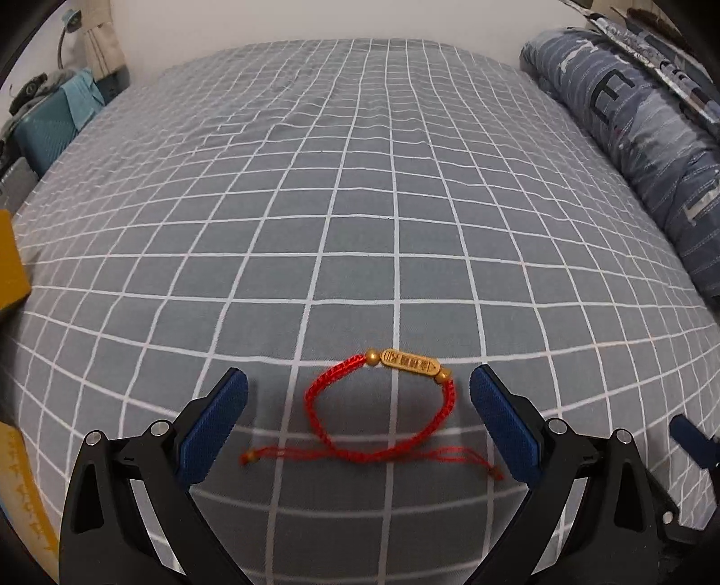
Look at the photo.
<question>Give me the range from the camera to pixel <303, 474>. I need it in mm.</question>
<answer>Roughly 101 mm.</answer>
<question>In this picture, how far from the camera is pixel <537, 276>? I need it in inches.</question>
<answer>Roughly 7 in.</answer>
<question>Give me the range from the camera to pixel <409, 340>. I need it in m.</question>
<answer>Roughly 0.14 m.</answer>
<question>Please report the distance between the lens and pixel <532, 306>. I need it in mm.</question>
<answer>Roughly 157 mm.</answer>
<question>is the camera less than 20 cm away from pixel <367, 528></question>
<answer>Yes.</answer>
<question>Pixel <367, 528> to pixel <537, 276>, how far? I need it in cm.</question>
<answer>Roughly 19 cm.</answer>
